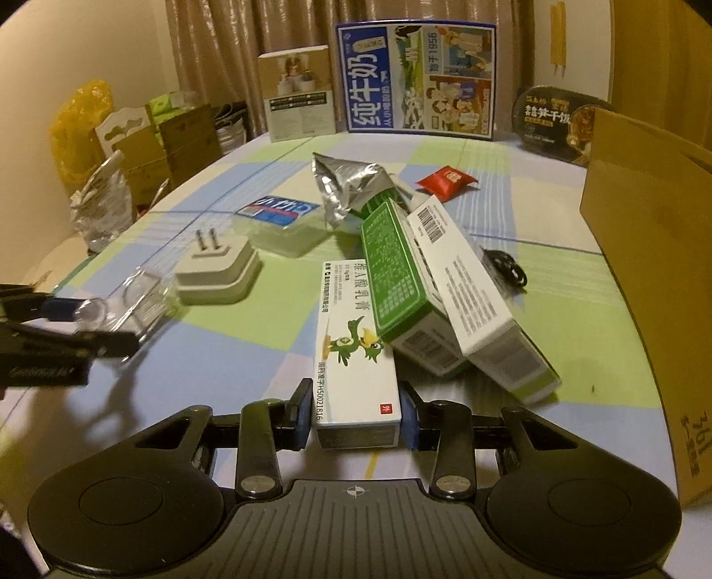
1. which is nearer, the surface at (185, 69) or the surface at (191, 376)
surface at (191, 376)
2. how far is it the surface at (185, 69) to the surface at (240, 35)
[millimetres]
434
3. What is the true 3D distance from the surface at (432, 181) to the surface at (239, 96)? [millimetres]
1557
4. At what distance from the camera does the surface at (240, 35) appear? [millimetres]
1134
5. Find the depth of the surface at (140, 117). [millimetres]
1106
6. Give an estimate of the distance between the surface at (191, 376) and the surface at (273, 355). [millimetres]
56
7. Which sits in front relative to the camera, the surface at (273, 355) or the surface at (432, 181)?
surface at (273, 355)
